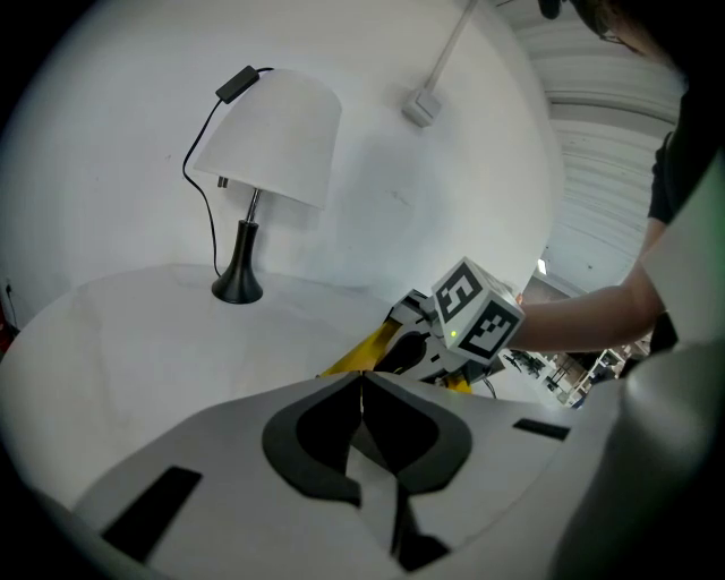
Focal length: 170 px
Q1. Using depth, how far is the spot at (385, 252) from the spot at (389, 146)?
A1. 12.1 inches

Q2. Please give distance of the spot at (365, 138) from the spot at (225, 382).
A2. 21.5 inches

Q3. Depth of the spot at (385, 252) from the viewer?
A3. 21.1 inches

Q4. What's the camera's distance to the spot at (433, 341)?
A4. 7.7 inches

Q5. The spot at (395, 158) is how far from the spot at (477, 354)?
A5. 19.6 inches

